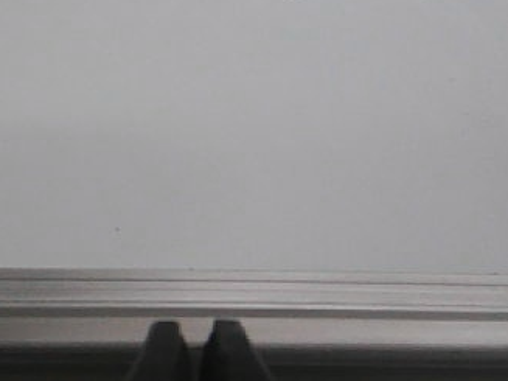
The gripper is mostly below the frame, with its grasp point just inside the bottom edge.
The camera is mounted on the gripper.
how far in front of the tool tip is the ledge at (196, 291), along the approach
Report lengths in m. 0.063 meters.
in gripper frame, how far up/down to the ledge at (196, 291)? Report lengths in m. Down: 0.022 meters.
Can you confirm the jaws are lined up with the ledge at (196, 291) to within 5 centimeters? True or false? True.
